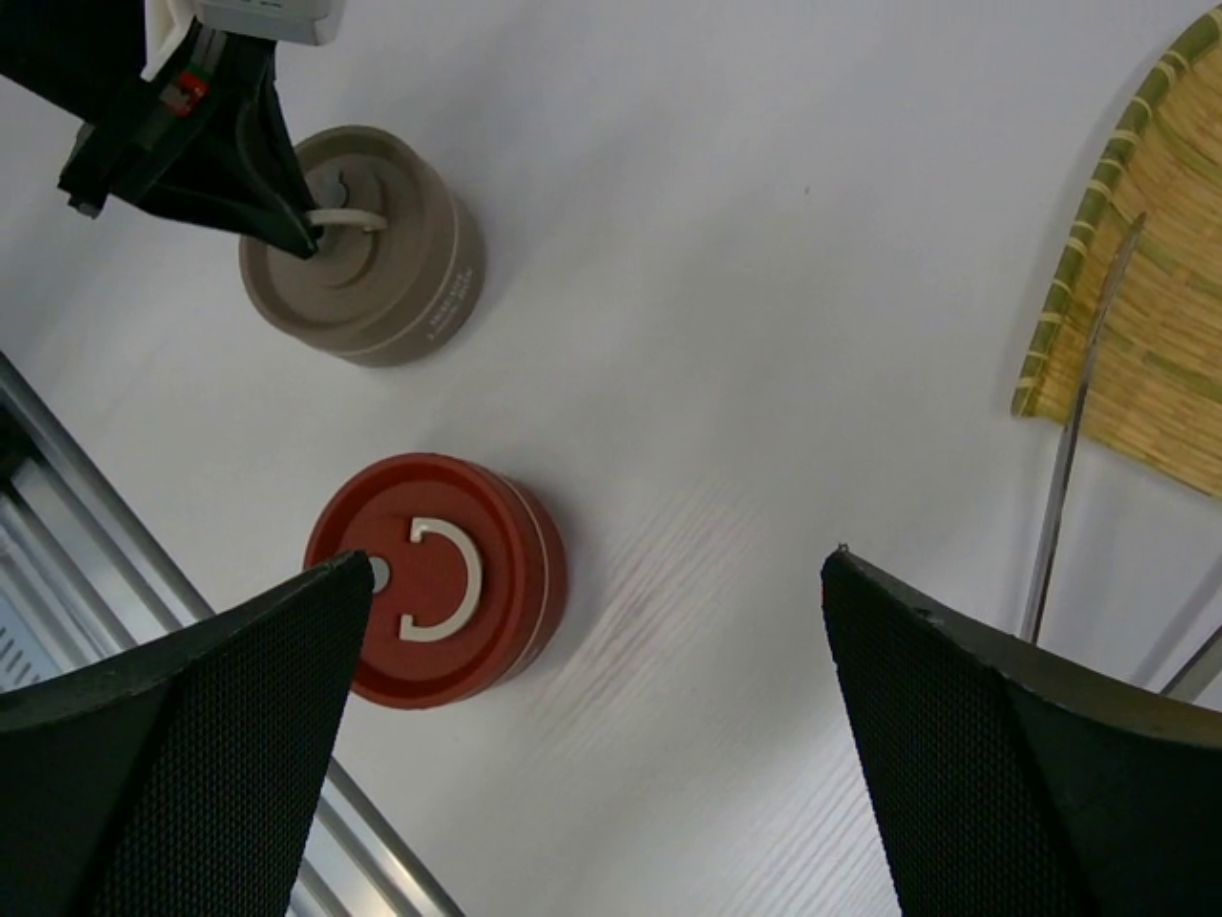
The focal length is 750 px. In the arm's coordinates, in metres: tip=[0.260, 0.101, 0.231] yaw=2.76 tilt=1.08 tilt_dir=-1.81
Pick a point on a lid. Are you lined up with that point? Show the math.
Lid: at (447, 535)
Spot straight below the gripper: (717, 592)
Offset right in the image ≈ -0.113 m
Offset up in the image ≈ 0.024 m
Image right, in the arm's axes = (cos(yaw), sin(yaw)) = (cos(2.76), sin(2.76)) = (-0.928, 0.372)
Image up, in the arm's axes = (-sin(yaw), cos(yaw)) = (-0.372, -0.928)
Move = offset right × image right + offset up × image up = -0.113 × (-0.928, 0.372) + 0.024 × (-0.372, -0.928) = (0.096, -0.064) m
Goal = tip + move = (0.260, 0.101) + (0.096, -0.064) = (0.356, 0.037) m
Distance to move = √(0.096² + (-0.064)²) = 0.115 m
Lined up (within 0.02 m)? 0.115 ≥ 0.02, so no
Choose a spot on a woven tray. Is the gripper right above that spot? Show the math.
Woven tray: at (1156, 390)
Spot straight below the gripper: (717, 592)
Offset right in the image ≈ 0.185 m
Offset up in the image ≈ 0.079 m
Image right, in the arm's axes = (cos(yaw), sin(yaw)) = (cos(2.76), sin(2.76)) = (-0.928, 0.372)
Image up, in the arm's axes = (-sin(yaw), cos(yaw)) = (-0.372, -0.928)
Move = offset right × image right + offset up × image up = 0.185 × (-0.928, 0.372) + 0.079 × (-0.372, -0.928) = (-0.201, -0.004) m
Goal = tip + move = (0.260, 0.101) + (-0.201, -0.004) = (0.059, 0.097) m
Distance to move = √((-0.201)² + (-0.004)²) = 0.201 m
Lined up (within 0.02 m)? 0.201 ≥ 0.02, so no
